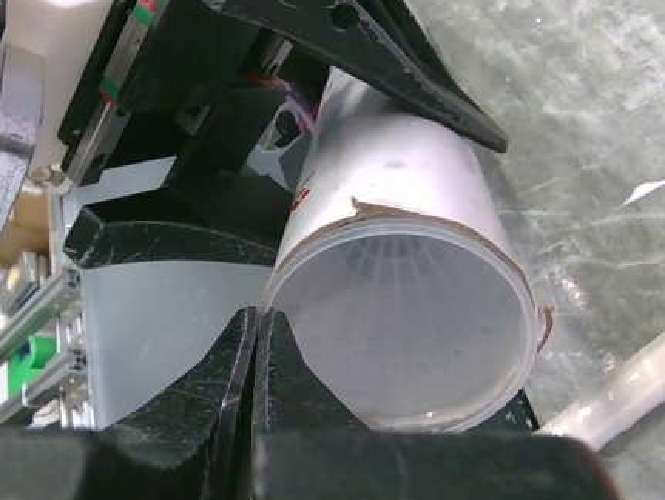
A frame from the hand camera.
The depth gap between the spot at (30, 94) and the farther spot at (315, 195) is 1.6 in.
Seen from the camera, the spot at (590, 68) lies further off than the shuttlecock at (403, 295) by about 9.3 in.
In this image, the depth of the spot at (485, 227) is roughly 5.6 in.
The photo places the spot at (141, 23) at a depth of 6.1 in.
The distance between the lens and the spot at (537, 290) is 15.5 in.
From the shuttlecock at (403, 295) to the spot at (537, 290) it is 10.0 in.
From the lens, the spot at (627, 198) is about 14.6 in away.
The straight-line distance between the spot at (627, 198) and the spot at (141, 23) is 12.3 in.
